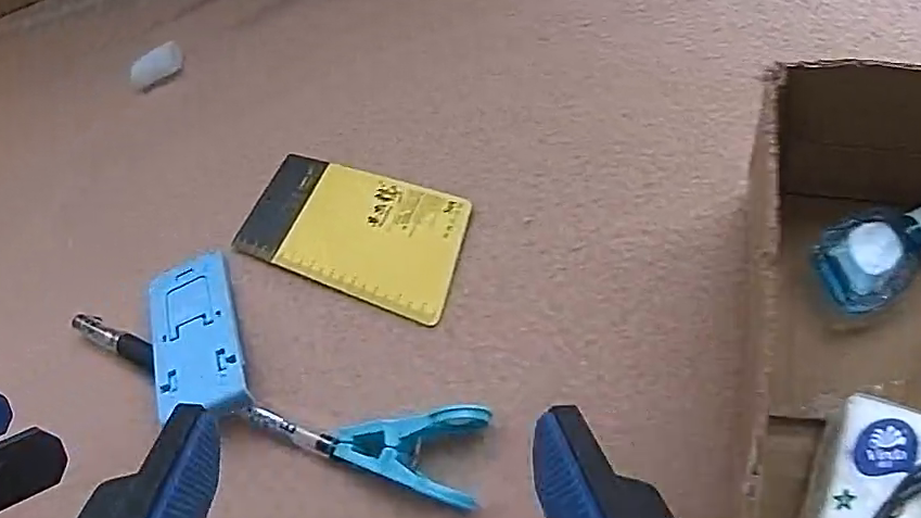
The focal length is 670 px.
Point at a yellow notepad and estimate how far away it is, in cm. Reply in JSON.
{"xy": [366, 242], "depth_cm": 25.7}
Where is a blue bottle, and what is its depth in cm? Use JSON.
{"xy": [865, 259], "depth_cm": 16.6}
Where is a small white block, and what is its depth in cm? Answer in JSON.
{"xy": [156, 65], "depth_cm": 35.0}
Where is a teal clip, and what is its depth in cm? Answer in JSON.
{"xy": [409, 449], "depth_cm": 20.7}
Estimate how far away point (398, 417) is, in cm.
22.1
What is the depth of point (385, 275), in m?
0.247
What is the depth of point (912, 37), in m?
0.206
